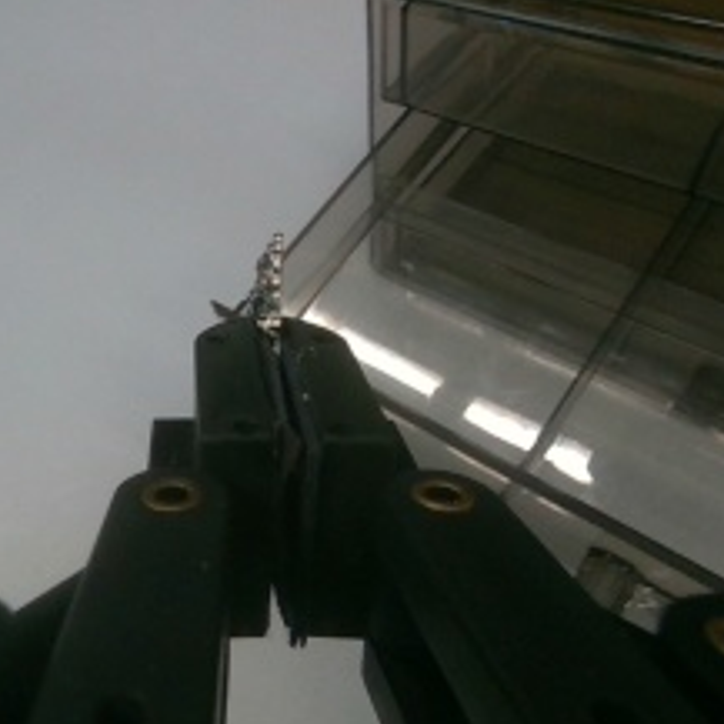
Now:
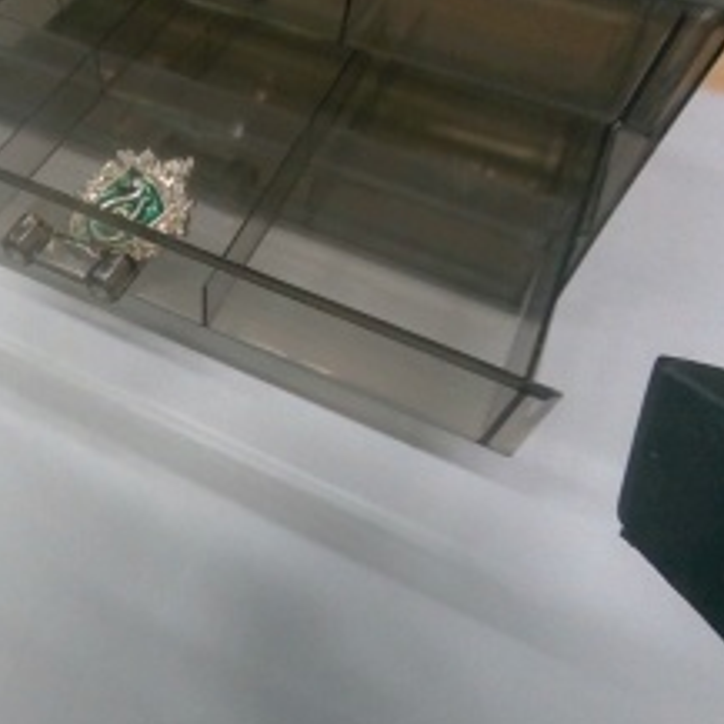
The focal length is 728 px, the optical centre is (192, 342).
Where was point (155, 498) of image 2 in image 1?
out of view
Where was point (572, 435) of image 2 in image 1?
out of view
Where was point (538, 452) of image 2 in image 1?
out of view
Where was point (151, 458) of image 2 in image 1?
out of view
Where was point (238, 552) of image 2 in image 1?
out of view
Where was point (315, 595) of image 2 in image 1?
out of view
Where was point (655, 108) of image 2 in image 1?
out of view
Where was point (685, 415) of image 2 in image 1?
on the gripper
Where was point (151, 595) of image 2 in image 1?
out of view
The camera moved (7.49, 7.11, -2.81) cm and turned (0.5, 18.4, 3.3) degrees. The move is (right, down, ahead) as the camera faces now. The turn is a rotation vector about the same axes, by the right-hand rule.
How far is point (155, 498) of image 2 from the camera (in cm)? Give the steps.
Same point in image 1: out of view, so can't triangulate
Estimated depth: about 19.4 cm
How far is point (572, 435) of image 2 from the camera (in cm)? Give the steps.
Same point in image 1: out of view, so can't triangulate
Estimated depth: about 20.8 cm
